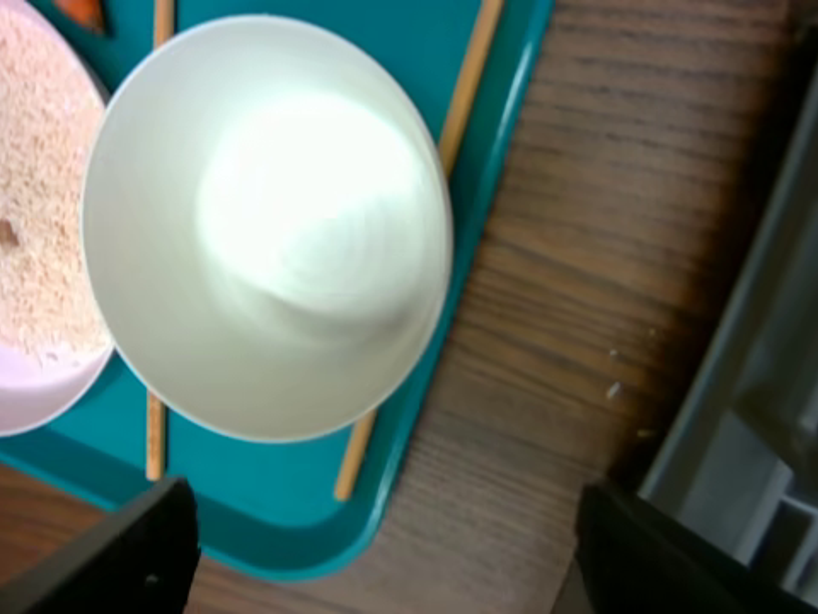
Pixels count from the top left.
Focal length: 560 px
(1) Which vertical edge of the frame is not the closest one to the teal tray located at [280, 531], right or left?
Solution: Right
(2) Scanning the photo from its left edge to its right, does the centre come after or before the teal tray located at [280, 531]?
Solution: After
